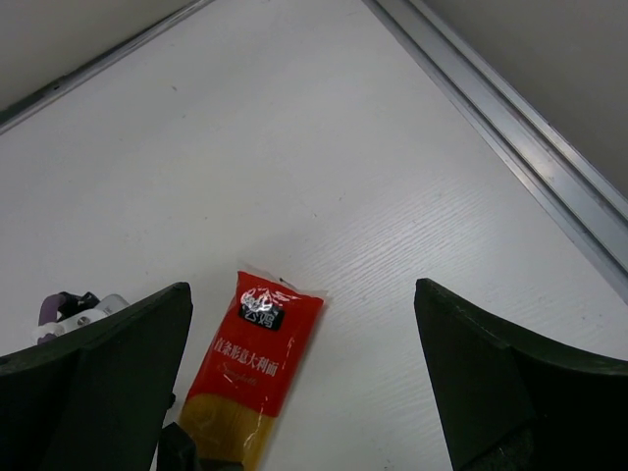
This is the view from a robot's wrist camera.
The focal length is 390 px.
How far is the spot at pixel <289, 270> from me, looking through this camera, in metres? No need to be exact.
0.37 m

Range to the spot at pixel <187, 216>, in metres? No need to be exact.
0.43 m

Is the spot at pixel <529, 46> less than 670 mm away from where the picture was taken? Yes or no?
Yes

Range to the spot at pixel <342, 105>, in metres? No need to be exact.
0.43 m

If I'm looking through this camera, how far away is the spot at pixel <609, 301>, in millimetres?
295 mm

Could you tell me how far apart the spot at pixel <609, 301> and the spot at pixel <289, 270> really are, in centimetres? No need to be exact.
26 cm

